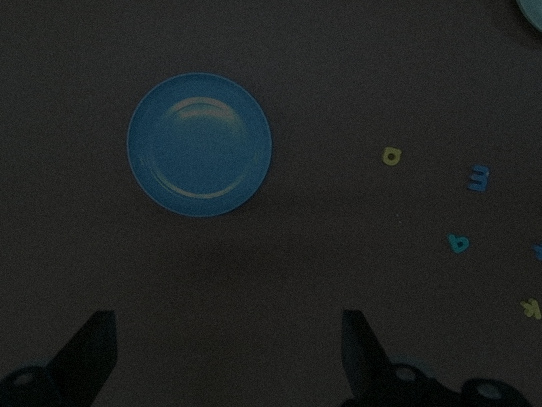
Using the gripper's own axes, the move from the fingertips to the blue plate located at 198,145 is seven centimetres to the left, seven centimetres up and thirty-eight centimetres forward.
